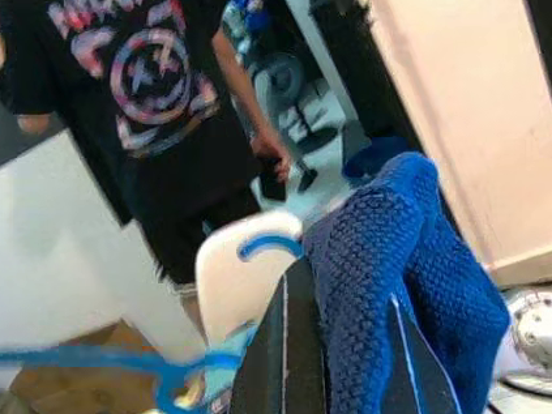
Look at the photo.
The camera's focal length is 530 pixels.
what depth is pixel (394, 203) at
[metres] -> 0.084 metres
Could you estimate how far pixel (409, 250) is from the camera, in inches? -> 3.2 inches
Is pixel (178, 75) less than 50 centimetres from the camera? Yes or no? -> No
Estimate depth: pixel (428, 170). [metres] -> 0.108 metres
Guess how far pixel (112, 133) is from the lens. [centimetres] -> 115.1 centimetres
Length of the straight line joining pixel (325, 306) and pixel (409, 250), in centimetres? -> 1.6 centimetres
